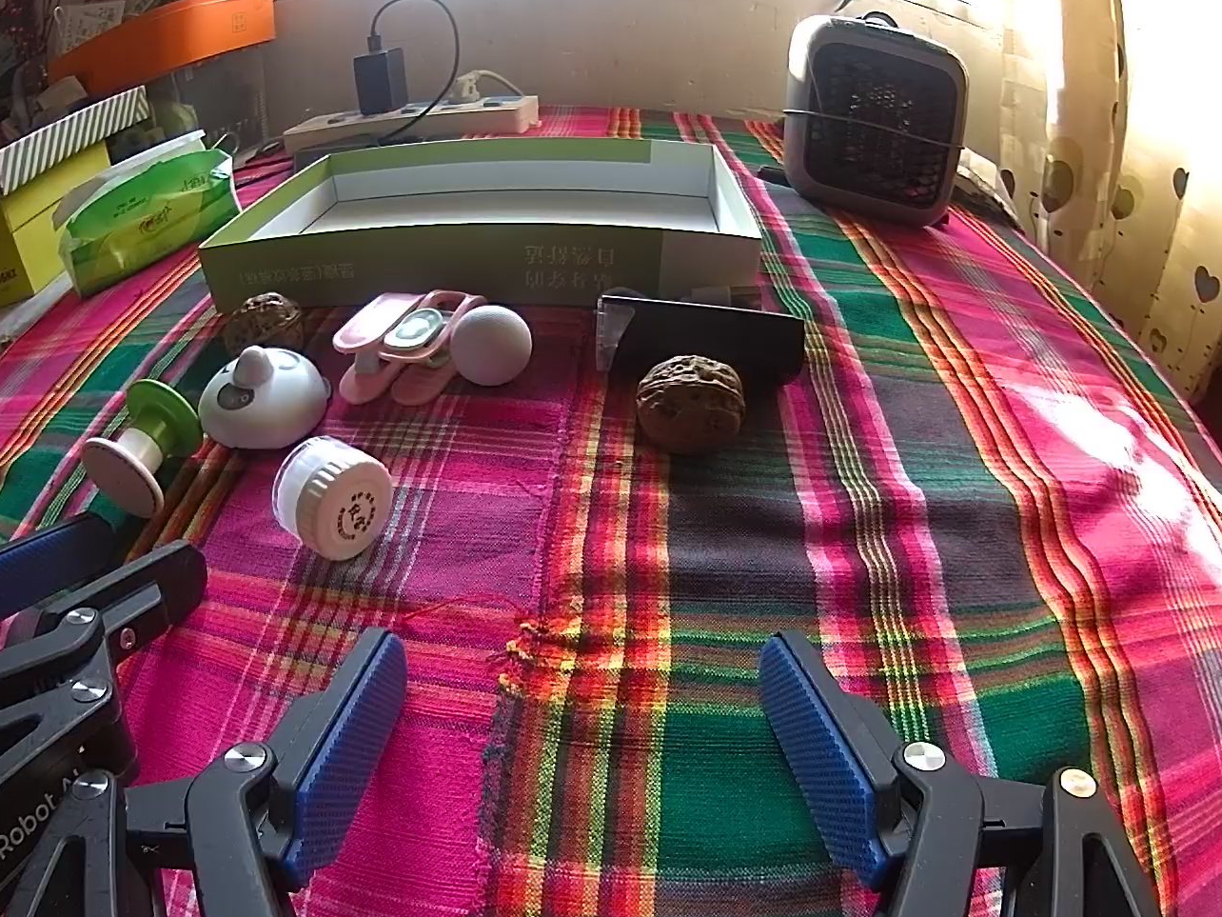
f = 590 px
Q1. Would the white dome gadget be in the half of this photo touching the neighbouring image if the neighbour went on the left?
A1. yes

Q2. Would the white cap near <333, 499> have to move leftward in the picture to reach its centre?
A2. no

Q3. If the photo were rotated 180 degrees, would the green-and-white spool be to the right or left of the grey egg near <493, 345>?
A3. right

